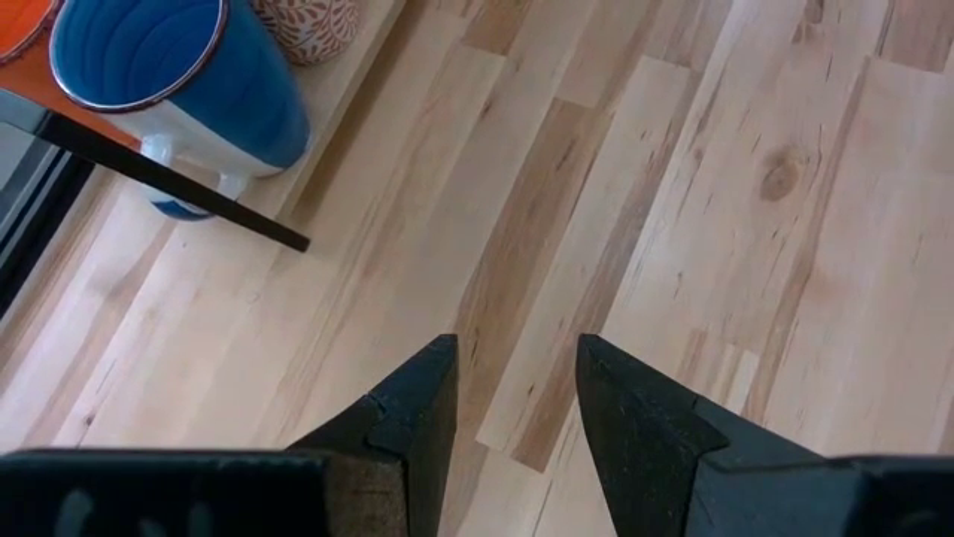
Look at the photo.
> Find how much the blue mug at 170,64 is above or below the end effector axis, per the wrist camera.
Options: 0.07 m down | 0.07 m up
0.07 m up
> How far left or right should I steer the arm to line up with the blue mug at 170,64?
Options: 0.17 m right | 0.17 m left
0.17 m left
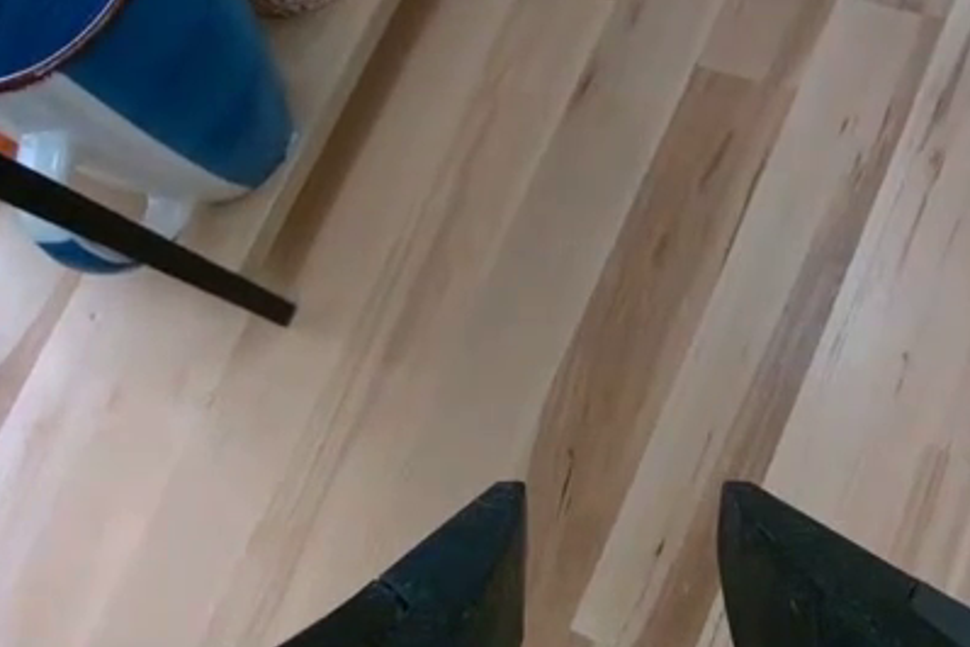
> Find how much the blue mug at 83,35 is above or below the end effector axis, per the wrist camera.
Options: 0.07 m up | 0.07 m down
0.07 m up
> How far left or right should I steer the arm to line up with the blue mug at 83,35?
Options: 0.13 m right | 0.13 m left
0.13 m left
